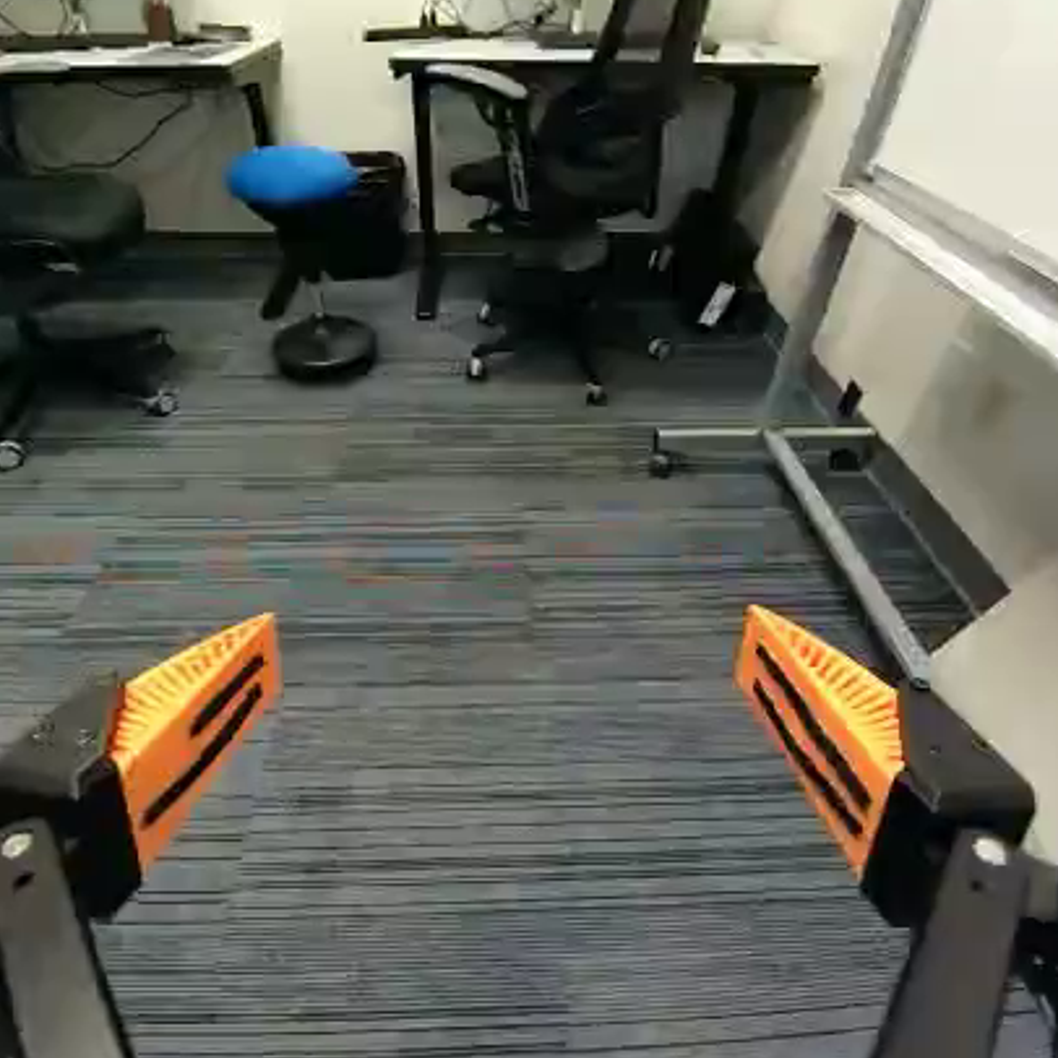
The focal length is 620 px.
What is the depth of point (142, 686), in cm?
14.3
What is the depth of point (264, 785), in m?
0.962
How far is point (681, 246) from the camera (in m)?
2.333
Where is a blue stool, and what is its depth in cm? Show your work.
Position in the image: (295, 186)
Opposite edges: (289, 147), (315, 380)
Apparent span = √((315 - 289)² + (380 - 147)²) = 234 px
Physical span ≈ 60.2 cm
Distance from the camera = focal length · physical span / apparent span = 620 · 60.2 / 234 = 159.5 cm
